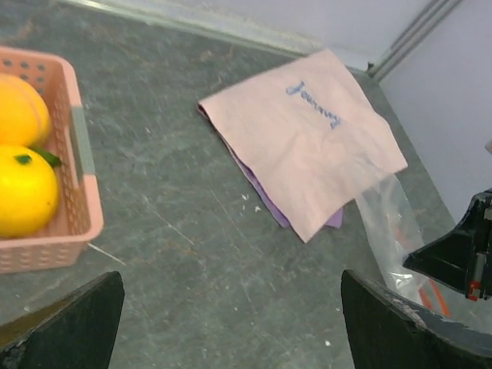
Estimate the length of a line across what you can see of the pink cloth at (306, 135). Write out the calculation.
True size ≈ 26.6 cm
Opposite edges: (261, 73), (352, 198)
Size in pixels = √((352 − 261)² + (198 − 73)²) = 155 px
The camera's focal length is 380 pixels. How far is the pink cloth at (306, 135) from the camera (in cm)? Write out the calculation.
Distance = focal length × true size ÷ size in pixels = 380 × 26.6 ÷ 155 = 65.2 cm
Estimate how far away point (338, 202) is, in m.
0.60
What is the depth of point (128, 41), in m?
0.56
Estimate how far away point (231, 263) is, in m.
0.47
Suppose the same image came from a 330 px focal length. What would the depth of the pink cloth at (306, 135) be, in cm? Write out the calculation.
Distance = focal length × true size ÷ size in pixels = 330 × 26.6 ÷ 155 = 56.6 cm
